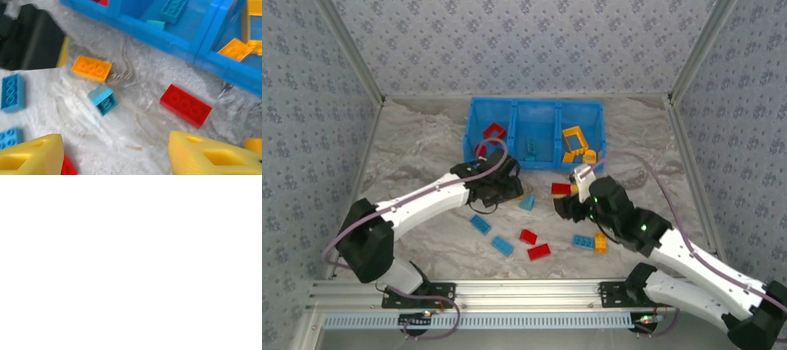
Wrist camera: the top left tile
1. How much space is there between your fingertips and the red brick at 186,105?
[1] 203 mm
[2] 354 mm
1
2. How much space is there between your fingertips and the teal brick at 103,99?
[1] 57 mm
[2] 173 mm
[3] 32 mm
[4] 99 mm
2
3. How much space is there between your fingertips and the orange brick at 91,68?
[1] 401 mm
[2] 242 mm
2
